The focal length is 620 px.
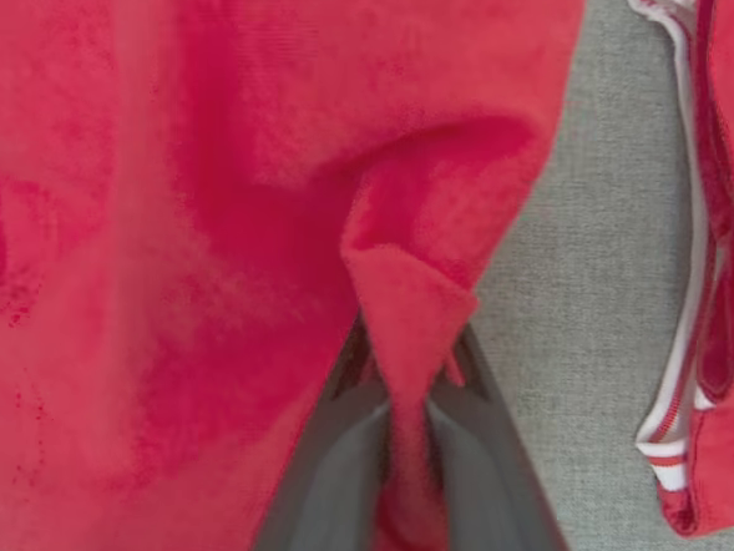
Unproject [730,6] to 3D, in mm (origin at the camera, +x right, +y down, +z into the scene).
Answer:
(98, -72, 149)

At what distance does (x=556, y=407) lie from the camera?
0.623 feet

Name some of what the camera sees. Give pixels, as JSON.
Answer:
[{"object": "garment", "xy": [175, 156]}]

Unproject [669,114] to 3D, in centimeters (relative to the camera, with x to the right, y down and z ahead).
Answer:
(9.5, -5.0, 18.0)

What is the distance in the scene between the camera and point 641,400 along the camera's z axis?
0.188 m

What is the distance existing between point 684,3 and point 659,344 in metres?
0.105

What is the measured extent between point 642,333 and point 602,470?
0.045 meters

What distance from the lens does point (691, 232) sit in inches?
7.18

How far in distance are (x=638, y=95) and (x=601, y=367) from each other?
8.6 cm

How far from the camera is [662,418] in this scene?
18.6 cm

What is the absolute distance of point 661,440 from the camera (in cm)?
18.5

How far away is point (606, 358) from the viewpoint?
7.38 inches

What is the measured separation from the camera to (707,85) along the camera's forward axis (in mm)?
158

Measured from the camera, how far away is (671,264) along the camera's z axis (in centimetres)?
18.4
